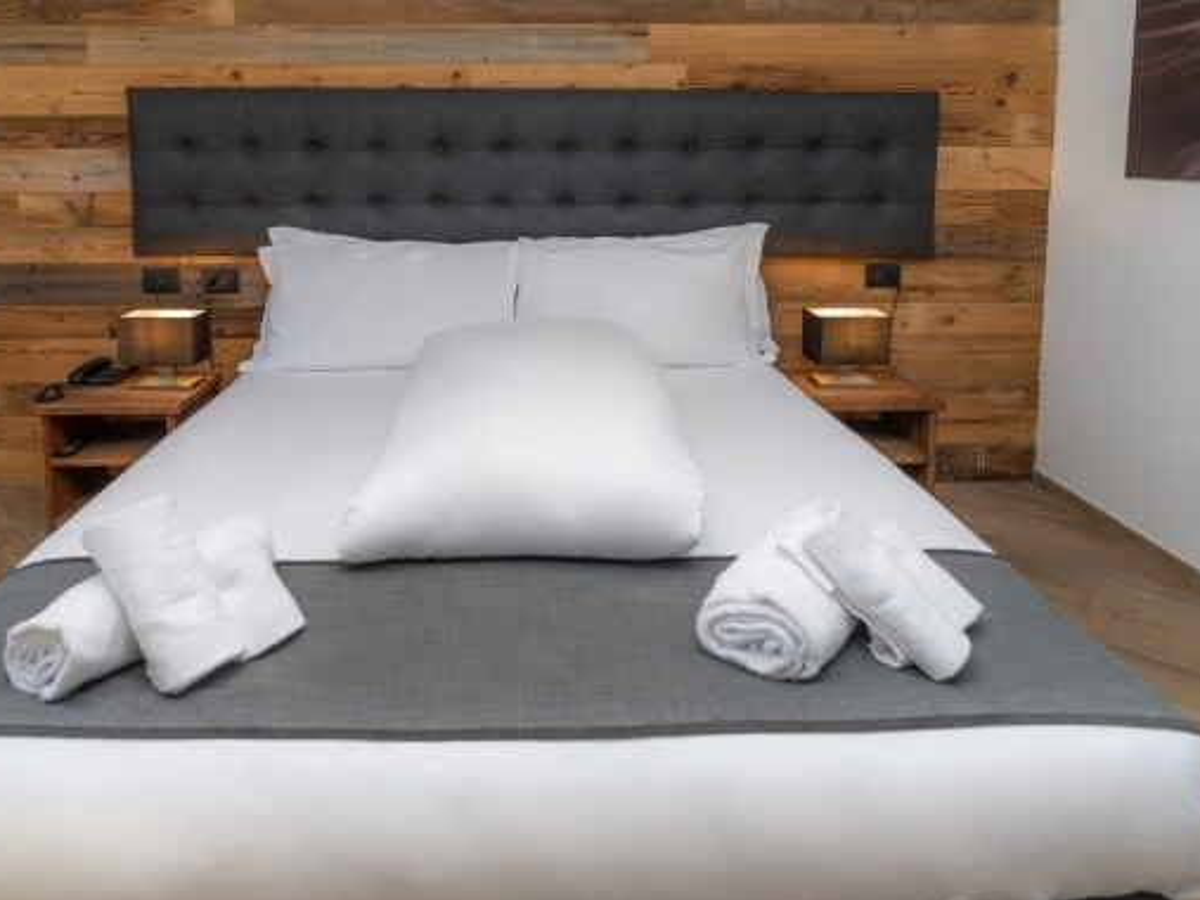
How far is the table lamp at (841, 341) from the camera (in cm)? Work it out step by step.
Opposite edges: (801, 346), (892, 346)
Actual size across the view ≈ 23.1 cm
Size in the image = 892 − 801 = 91 px
Focal length ≈ 1420 px
Distance from the camera = focal length × actual size / size in the image = 1420 × 23.1 / 91 = 360.5 cm
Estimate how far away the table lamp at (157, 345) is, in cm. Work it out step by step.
Opposite edges: (115, 345), (211, 345)
Actual size across the view ≈ 24.1 cm
Size in the image = 211 − 115 = 96 px
Distance from the camera = focal length × actual size / size in the image = 1420 × 24.1 / 96 = 356.5 cm
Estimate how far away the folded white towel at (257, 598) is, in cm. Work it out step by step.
Opposite edges: (228, 518), (274, 650)
Actual size across the view ≈ 16.6 cm
Size in the image = √((274 − 228)² + (650 − 518)²) = 140 px
Distance from the camera = focal length × actual size / size in the image = 1420 × 16.6 / 140 = 168.4 cm
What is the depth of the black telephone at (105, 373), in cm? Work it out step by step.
Opposite edges: (69, 374), (134, 372)
Actual size across the view ≈ 17.0 cm
Size in the image = √((134 − 69)² + (374 − 372)²) = 65 px
Distance from the camera = focal length × actual size / size in the image = 1420 × 17.0 / 65 = 371.4 cm
